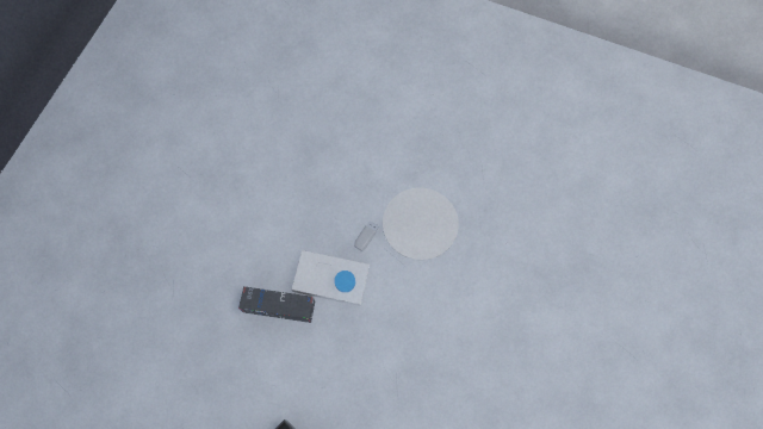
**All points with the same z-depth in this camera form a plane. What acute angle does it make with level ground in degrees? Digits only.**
20

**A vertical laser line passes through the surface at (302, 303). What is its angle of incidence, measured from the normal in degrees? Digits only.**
0

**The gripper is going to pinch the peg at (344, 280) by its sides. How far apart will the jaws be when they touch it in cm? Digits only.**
2.6

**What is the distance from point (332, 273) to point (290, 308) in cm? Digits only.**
6.9

